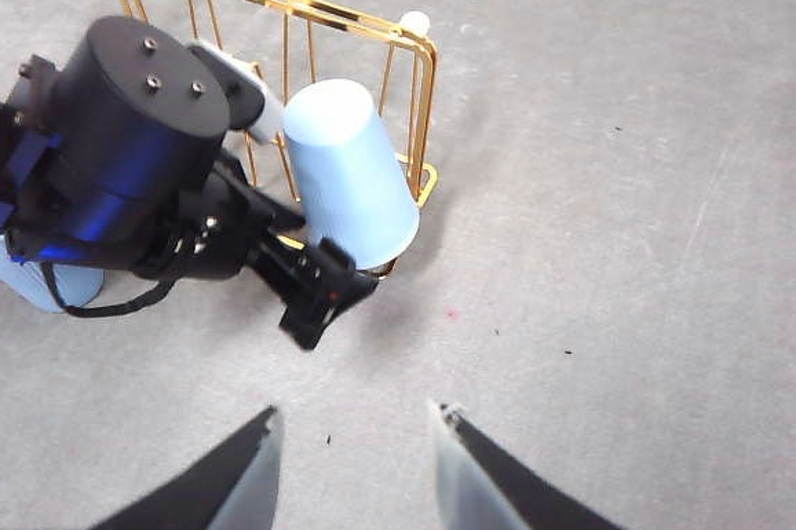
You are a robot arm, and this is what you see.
- Say how far the tool tip is from the upright cup at (30, 281). [inches]
= 14.1
- offset fingertips→the rack at (327, 7), gripper frame, all three axes
[inches]
= left by 0.9 / up by 4.0 / forward by 11.6
- How does the arm need to move the fingertips, in the gripper frame, to reach the inverted cup at (350, 174) in inches?
= left by 0.3 / up by 0.3 / forward by 10.2
